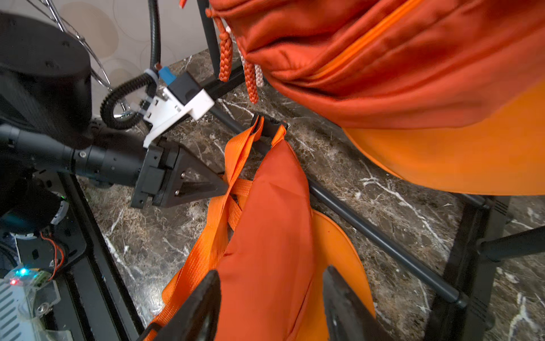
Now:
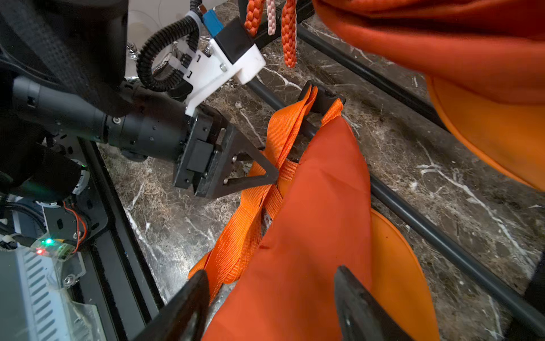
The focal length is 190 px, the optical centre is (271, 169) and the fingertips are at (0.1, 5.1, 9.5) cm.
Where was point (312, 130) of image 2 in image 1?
[265, 152]
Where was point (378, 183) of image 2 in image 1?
[327, 194]
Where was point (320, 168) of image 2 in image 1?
[269, 181]
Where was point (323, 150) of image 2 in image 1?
[270, 167]
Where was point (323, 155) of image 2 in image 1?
[270, 171]
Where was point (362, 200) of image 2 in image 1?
[303, 204]
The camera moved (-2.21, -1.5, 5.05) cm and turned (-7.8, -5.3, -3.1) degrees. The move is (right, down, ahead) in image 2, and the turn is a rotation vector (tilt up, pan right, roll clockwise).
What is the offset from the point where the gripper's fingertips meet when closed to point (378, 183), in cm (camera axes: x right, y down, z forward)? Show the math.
Match in image 1: (327, 194)
Lens distortion: small
With the camera's turn undone = (327, 194) rotated by (7.8, 5.3, 3.1) degrees = (345, 172)
Disparity in x = 345 − 378 = -33 px
Pixels from centre = 345 − 271 = 74 px
Depth = (focal length × move right − pixels from centre × move ahead) / disparity = (190 × (-2.21) − 74 × 5.05) / (-33) = (-419.9 − 373.7) / (-33) = -793.6 / (-33) = 24.0 cm
Right of the camera ≈ 13.4 cm
Down from the camera ≈ 1.6 cm
Offset = (right, down, depth) − fingertips = (13.4, 1.6, 24.0) − (0.1, 5.1, 9.5) = (13.3, -3.5, 14.5) cm
Between the fingers? no
